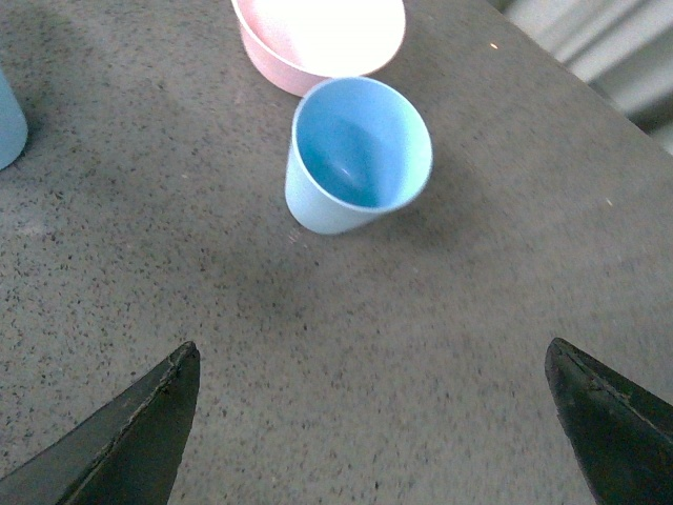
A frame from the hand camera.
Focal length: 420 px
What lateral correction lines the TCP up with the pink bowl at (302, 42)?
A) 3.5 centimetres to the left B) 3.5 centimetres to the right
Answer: A)
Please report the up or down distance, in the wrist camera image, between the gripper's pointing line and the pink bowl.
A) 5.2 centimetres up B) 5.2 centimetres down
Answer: A)
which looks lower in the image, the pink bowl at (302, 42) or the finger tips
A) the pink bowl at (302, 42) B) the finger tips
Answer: B)
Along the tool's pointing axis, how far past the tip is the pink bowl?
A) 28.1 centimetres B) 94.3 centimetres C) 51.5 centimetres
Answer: A)
